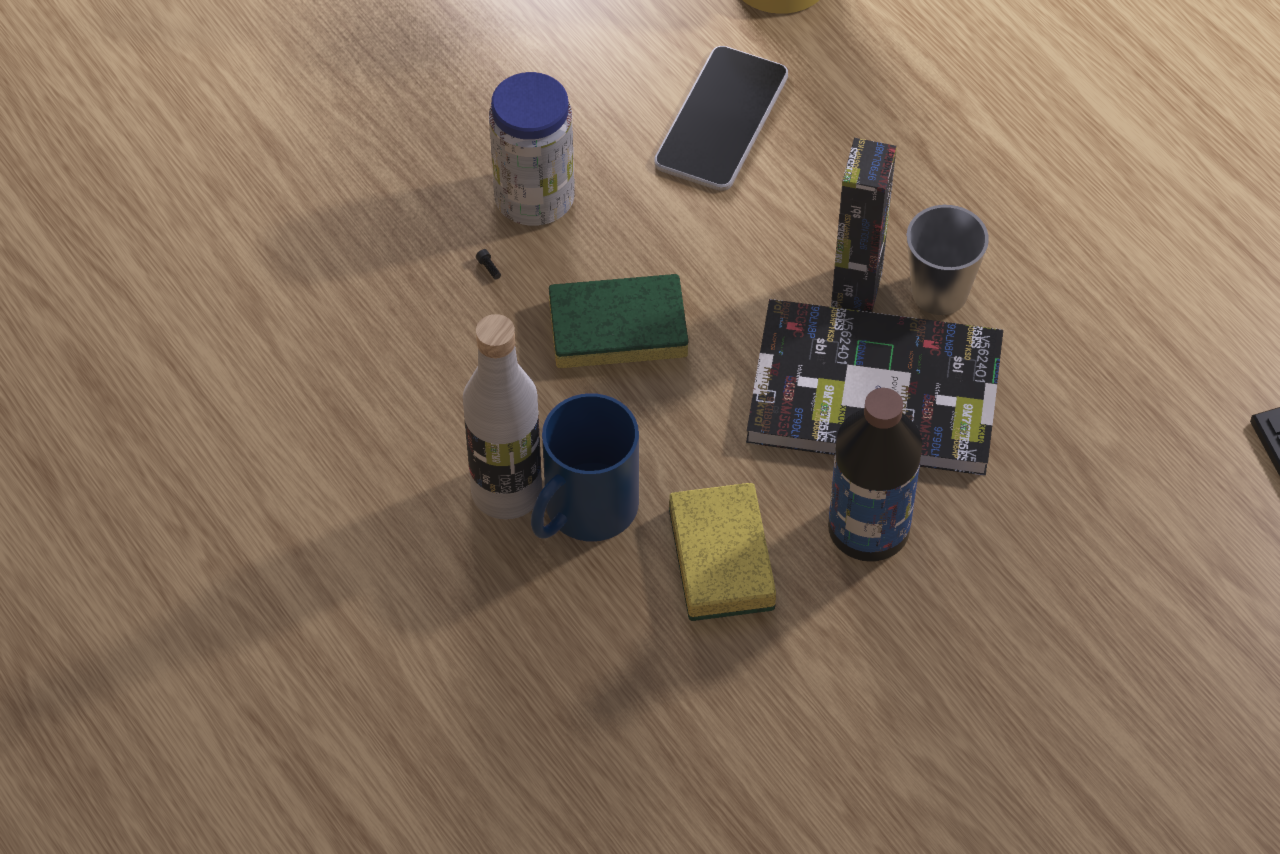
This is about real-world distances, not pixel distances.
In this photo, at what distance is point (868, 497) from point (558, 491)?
0.254m

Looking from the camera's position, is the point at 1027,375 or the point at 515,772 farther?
the point at 1027,375

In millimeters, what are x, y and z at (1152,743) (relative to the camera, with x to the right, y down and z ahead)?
(408, 252, 2346)

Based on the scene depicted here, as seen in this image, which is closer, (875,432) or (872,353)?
(875,432)

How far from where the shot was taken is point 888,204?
8.201 ft

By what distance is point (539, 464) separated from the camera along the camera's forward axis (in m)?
2.433

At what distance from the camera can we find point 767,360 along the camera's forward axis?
2.527 m

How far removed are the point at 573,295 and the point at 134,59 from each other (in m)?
0.504

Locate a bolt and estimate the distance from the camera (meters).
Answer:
[488, 263], 2.596 meters

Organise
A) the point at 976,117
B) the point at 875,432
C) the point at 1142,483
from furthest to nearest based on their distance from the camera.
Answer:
the point at 976,117
the point at 1142,483
the point at 875,432

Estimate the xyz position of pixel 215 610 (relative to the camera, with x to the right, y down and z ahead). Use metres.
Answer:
(-0.348, 0.150, 2.414)

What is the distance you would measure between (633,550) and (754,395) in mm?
176

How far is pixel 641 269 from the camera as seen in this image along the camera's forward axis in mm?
2605

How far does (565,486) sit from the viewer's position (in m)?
2.389

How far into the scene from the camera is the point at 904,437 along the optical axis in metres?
2.326

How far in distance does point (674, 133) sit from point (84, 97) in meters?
0.545

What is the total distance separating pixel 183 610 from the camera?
241.4 cm

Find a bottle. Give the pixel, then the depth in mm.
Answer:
(502, 425), 2345 mm

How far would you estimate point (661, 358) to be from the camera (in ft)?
8.358
